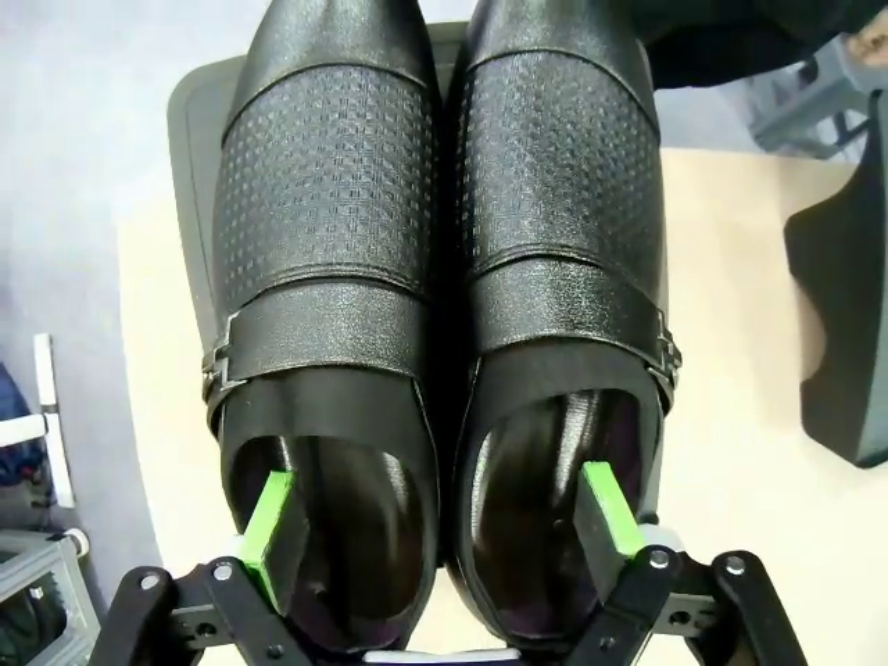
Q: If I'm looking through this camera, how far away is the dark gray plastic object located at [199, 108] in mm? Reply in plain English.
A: Depth: 182 mm.
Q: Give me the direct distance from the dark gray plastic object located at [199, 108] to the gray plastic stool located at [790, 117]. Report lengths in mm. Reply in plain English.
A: Roughly 1474 mm.
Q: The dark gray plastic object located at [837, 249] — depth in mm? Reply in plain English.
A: 258 mm or so.
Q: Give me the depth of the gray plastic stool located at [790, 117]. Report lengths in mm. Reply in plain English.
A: I'd say 1059 mm.
